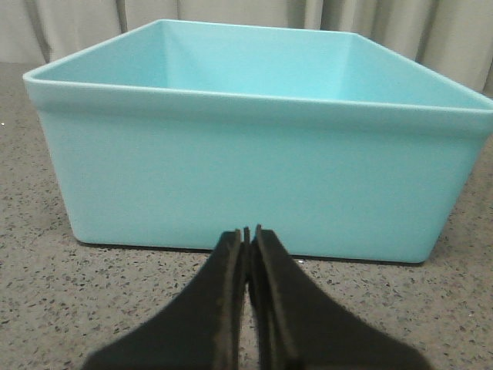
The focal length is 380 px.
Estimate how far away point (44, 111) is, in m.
0.185
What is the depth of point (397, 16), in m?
0.638
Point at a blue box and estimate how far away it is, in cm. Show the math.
Position in the image: (254, 178)
Edge pixels: (42, 126), (478, 153)
Apparent span = sqrt((478 - 42)^2 + (153 - 126)^2) = 437 px
True span ≈ 21.8 cm
Distance = focal length * true span / apparent span = 380 * 21.8 / 437 = 19.0 cm
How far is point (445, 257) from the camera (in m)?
0.244
